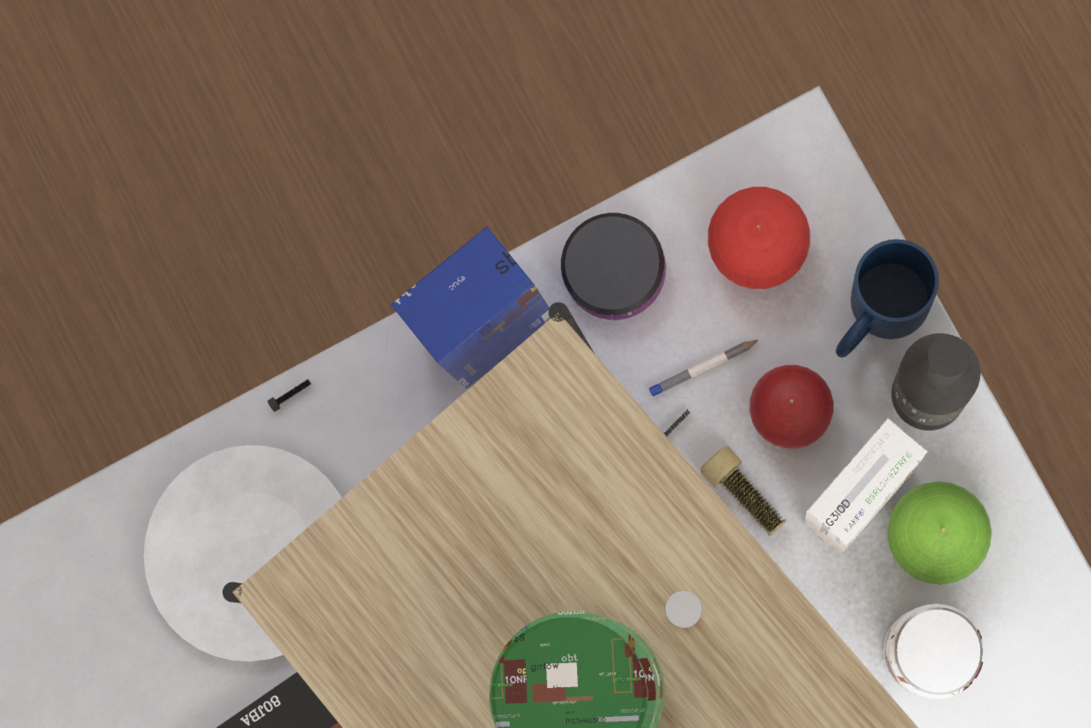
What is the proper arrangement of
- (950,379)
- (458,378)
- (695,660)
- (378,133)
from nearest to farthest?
(695,660)
(950,379)
(458,378)
(378,133)

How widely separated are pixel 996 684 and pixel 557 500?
29.33 inches

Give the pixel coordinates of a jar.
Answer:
[934, 651]

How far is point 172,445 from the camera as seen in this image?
6.297ft

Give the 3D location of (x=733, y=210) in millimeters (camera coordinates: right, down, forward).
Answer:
(150, -122, 1826)

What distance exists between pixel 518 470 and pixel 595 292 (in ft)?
2.216

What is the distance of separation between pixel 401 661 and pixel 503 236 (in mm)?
1591

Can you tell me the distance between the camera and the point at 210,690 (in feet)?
6.198

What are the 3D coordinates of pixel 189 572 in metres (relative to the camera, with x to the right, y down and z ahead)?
(-0.295, 0.173, 1.898)

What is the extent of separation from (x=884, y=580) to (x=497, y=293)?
0.398 meters

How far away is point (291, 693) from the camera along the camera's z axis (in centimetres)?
186.1

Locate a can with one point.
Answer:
[613, 266]

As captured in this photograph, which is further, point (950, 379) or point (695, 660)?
point (950, 379)

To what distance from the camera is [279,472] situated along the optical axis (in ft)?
6.220

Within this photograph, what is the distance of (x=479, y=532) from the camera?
1199 mm

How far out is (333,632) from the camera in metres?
1.200

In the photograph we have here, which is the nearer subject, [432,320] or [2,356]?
[432,320]

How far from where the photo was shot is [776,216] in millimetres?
1818

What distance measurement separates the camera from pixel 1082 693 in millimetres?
1818
